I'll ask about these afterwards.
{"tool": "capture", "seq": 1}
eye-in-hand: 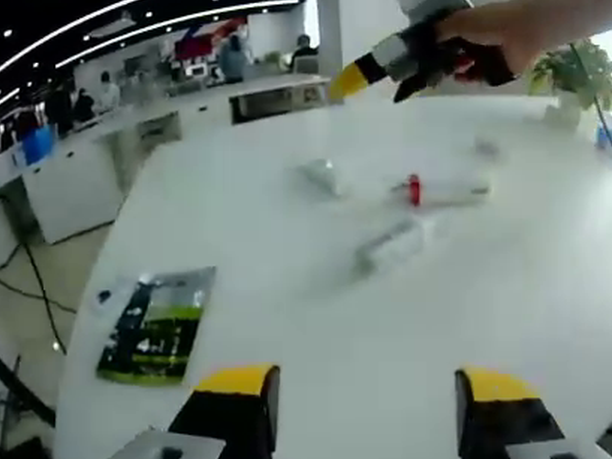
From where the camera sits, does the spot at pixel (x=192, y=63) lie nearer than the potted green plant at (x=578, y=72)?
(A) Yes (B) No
(B)
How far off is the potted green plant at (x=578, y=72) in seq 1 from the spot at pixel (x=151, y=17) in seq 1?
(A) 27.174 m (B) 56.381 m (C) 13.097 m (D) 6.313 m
(D)
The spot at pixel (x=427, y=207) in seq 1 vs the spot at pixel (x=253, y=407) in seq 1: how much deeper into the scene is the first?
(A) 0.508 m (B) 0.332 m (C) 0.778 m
(B)
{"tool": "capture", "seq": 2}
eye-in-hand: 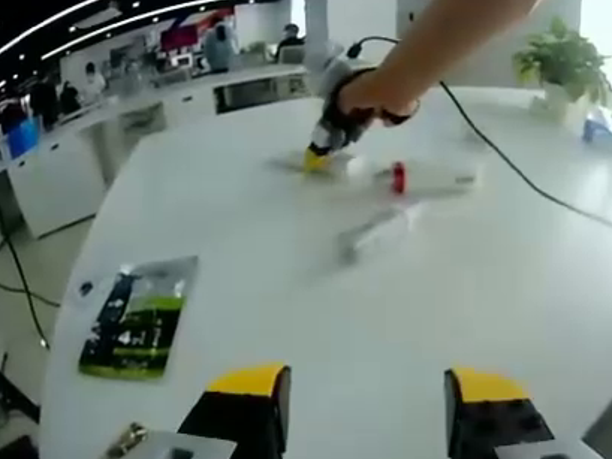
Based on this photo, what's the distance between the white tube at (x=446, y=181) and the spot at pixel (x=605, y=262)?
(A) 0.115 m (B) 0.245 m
(B)
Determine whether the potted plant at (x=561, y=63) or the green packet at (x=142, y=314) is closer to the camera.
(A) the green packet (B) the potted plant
(A)
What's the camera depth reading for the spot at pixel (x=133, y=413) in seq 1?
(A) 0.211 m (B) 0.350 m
(A)
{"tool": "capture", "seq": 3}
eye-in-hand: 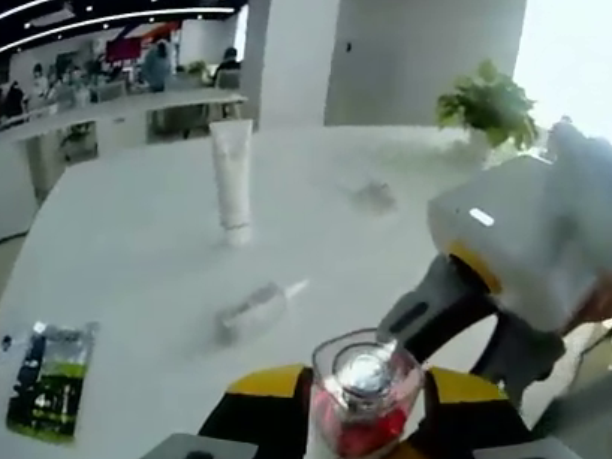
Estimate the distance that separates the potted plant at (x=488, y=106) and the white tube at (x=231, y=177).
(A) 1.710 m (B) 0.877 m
(B)
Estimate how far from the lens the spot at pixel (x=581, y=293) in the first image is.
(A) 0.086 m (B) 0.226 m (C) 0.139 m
(B)
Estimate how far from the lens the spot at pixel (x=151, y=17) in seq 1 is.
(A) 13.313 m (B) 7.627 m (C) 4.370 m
(C)
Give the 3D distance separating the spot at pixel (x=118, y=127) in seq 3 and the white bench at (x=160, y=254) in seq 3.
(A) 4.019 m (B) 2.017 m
(B)
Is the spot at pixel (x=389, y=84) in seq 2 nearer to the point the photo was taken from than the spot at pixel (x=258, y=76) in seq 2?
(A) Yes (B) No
(A)
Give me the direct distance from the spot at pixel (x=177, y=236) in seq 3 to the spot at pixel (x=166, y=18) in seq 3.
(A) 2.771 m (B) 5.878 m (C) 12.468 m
(B)
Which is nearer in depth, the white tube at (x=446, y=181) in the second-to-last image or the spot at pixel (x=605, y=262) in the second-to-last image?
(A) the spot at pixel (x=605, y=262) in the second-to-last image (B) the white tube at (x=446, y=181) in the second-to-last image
(A)
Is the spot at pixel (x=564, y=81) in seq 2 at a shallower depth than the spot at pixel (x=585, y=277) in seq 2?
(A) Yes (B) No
(B)
